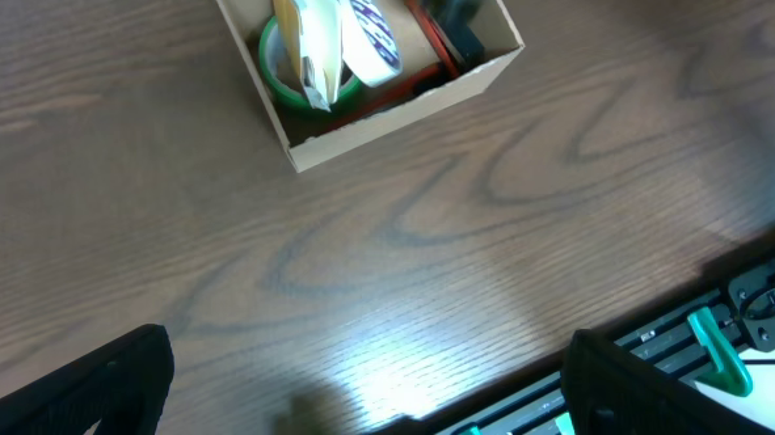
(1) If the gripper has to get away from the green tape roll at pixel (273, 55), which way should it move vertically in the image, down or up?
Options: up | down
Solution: down
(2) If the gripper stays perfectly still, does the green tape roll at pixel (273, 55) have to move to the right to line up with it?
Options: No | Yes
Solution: Yes
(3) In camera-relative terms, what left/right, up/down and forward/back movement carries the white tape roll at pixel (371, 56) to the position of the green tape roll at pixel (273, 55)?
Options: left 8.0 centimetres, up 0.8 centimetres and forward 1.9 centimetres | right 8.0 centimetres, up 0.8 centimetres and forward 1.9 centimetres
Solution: left 8.0 centimetres, up 0.8 centimetres and forward 1.9 centimetres
